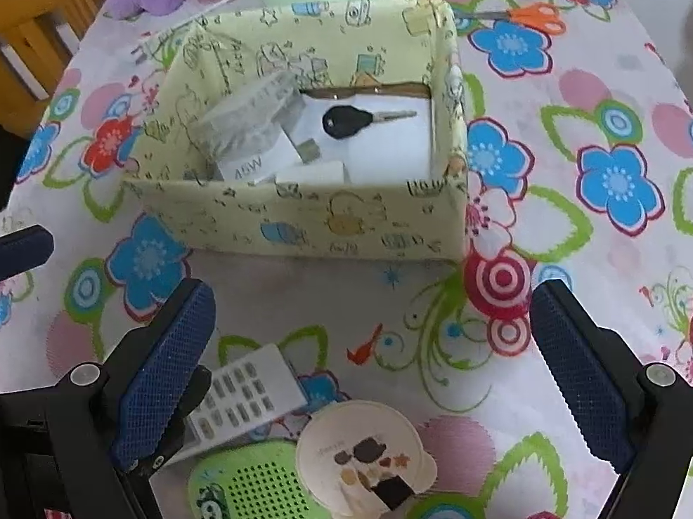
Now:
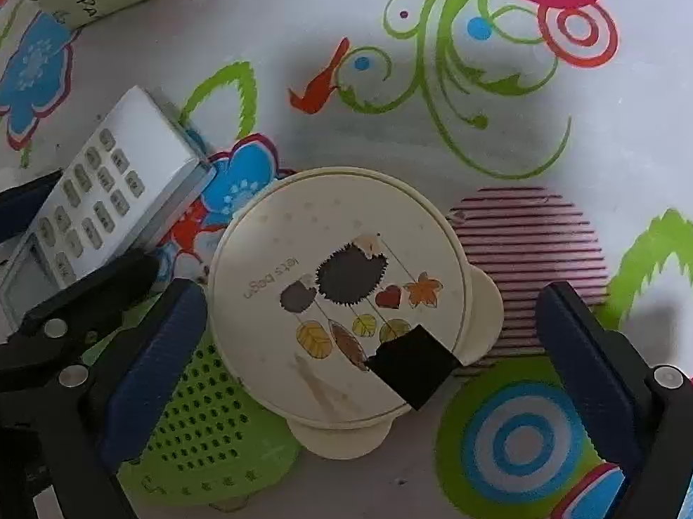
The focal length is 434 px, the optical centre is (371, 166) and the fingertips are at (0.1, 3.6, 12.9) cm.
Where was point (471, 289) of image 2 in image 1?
[423, 462]
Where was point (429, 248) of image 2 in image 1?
[406, 443]
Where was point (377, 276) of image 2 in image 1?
[381, 452]
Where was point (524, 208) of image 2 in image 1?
[458, 426]
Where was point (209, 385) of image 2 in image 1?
[288, 491]
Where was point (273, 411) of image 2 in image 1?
[323, 506]
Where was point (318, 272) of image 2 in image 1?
[354, 448]
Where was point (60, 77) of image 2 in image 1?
[177, 283]
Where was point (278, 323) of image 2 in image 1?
[332, 468]
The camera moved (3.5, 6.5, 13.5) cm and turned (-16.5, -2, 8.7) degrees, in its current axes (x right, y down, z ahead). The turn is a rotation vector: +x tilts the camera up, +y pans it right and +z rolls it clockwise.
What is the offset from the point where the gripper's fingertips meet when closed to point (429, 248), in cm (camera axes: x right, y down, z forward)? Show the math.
Same point in image 1: (406, 443)
Lens distortion: too large to triangulate
Estimated depth ≈ 11.4 cm
Right of the camera = (x − centre x) × depth / focal length = (429 − 371) × 11.4 / 434 = 1.5 cm
Down from the camera = (y − centre y) × depth / focal length = (248 − 166) × 11.4 / 434 = 2.2 cm
From the fingertips = (right, down, depth) − fingertips = (1.5, 2.2, 11.4) − (0.1, 3.6, 12.9) = (1.4, -1.4, -1.5) cm
If I closed now, would that point be between the fingertips? maybe
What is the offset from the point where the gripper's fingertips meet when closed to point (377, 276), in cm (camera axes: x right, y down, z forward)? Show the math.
Same point in image 1: (381, 452)
Lens distortion: too large to triangulate
Estimated depth ≈ 11.3 cm
Right of the camera = (x − centre x) × depth / focal length = (377 − 371) × 11.3 / 434 = 0.2 cm
Down from the camera = (y − centre y) × depth / focal length = (276 − 166) × 11.3 / 434 = 2.9 cm
From the fingertips = (right, down, depth) − fingertips = (0.2, 2.9, 11.3) − (0.1, 3.6, 12.9) = (0.1, -0.7, -1.6) cm
If I closed now, would that point be between the fingertips? maybe
